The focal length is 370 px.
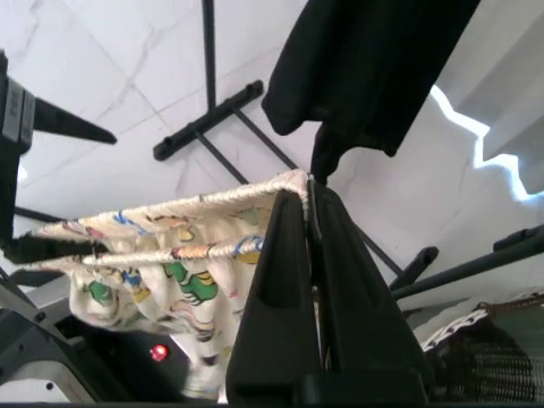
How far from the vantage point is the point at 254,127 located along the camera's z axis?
3.649 ft

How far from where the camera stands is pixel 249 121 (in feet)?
3.670

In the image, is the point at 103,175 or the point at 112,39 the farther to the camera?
the point at 112,39

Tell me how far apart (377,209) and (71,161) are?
86.4 centimetres

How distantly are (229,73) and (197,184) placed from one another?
0.400 metres

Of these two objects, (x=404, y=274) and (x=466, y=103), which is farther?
(x=466, y=103)

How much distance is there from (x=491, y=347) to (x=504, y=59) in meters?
0.811

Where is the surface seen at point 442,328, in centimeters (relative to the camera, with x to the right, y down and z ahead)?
(24.1, 17.5, 51.5)

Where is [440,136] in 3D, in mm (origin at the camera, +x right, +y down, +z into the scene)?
(545, -219, 1186)

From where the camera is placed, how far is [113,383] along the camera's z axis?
19.21 inches

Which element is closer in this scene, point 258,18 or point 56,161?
point 56,161

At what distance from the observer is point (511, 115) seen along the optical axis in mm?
1117

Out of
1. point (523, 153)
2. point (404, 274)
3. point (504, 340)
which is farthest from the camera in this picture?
point (523, 153)

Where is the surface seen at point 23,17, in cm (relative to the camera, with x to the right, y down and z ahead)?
(-78.4, -58.8, 115.0)

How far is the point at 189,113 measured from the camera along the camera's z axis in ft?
3.629

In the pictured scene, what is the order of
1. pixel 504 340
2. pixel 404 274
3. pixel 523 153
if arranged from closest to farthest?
pixel 504 340 → pixel 404 274 → pixel 523 153

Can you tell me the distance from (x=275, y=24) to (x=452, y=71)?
0.624 m

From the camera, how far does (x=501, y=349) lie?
0.849m

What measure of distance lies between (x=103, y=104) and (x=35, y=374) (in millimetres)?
869

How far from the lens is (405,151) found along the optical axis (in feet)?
3.781

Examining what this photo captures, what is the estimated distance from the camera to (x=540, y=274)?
41.46 inches

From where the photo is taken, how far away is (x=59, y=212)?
94.1 centimetres

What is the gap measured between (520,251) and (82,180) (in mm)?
992
